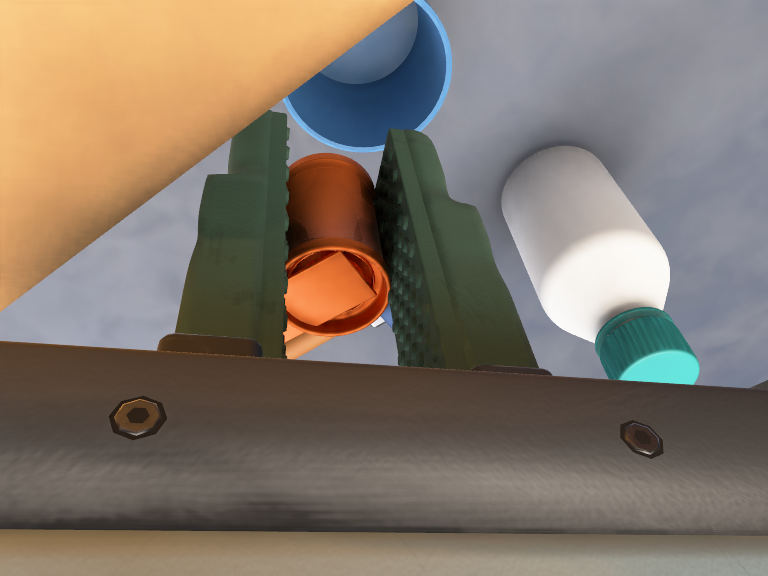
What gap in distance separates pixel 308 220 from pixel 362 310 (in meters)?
0.022

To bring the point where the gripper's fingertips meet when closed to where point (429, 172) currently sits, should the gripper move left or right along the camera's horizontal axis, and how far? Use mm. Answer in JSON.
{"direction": "right", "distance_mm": 21}

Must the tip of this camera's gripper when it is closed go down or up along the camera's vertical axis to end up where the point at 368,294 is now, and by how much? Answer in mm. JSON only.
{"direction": "down", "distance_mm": 31}

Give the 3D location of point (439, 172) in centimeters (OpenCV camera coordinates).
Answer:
(1.1, -2.4, 13.3)

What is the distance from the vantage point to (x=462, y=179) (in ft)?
1.062

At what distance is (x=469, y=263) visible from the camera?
0.110m

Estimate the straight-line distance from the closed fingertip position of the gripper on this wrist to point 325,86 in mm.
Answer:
131

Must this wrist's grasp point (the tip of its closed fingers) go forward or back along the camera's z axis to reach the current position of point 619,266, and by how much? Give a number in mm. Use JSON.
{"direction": "forward", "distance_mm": 100}

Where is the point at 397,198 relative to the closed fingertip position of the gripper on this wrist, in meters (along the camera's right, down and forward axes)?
(0.015, 0.012, -0.022)

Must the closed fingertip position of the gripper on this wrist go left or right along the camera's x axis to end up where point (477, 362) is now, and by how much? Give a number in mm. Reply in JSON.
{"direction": "right", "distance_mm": 25}

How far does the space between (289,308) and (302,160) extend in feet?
0.119

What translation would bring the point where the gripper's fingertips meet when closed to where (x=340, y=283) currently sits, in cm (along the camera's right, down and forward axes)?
(0.3, 2.9, -2.0)

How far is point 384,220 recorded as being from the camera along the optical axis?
14.1 cm

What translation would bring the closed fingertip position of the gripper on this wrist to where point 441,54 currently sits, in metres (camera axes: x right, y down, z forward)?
(0.032, -0.052, 0.079)

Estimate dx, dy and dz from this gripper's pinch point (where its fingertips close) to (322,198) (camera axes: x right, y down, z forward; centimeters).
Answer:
(-0.1, 1.1, -1.5)

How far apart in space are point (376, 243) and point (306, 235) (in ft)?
0.048

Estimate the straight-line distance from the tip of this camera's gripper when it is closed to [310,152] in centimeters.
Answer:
16.3

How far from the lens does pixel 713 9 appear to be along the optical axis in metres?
0.281

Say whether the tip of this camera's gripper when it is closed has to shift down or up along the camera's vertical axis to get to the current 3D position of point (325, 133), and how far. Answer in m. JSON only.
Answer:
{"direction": "up", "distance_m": 0.027}

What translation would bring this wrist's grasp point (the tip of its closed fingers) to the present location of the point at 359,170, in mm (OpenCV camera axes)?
(6, 3, -1)
